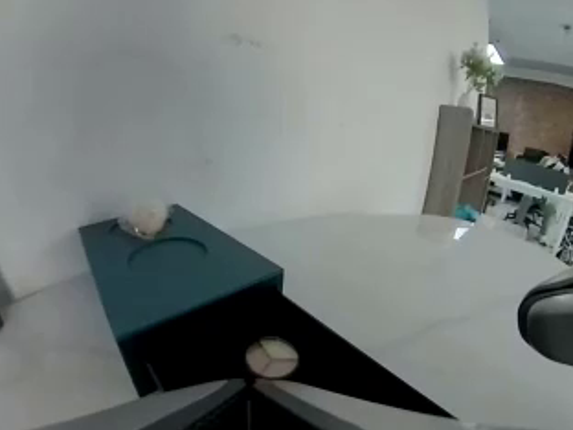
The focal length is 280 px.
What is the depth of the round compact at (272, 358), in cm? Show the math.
True span ≈ 4.2 cm
Edges: (245, 358), (298, 358)
Apparent span = 298 - 245 = 53 px
Distance from the camera = focal length * true span / apparent span = 280 * 4.2 / 53 = 22.2 cm
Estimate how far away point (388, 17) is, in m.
0.55
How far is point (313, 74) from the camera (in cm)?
48.0
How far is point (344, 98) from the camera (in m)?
0.55
